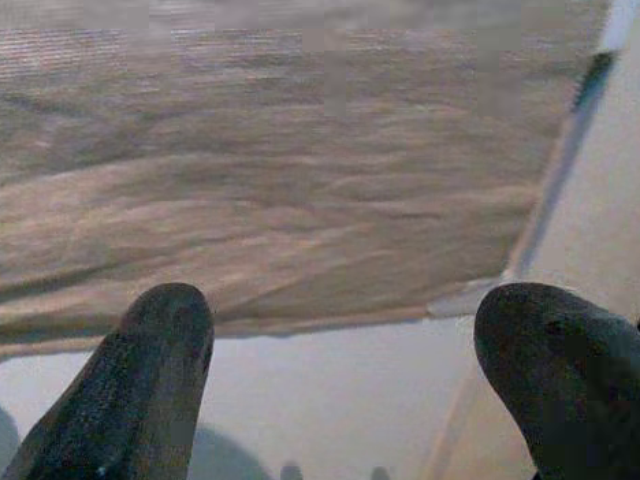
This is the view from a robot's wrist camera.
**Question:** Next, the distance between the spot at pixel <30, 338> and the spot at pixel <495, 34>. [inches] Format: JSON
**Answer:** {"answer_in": 10.5}

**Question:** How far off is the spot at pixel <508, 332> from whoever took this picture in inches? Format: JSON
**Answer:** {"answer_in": 3.6}

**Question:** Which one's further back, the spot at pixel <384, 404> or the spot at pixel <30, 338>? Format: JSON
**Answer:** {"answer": "spot at pixel <384, 404>"}

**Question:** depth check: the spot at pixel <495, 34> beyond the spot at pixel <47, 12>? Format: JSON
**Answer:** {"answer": true}

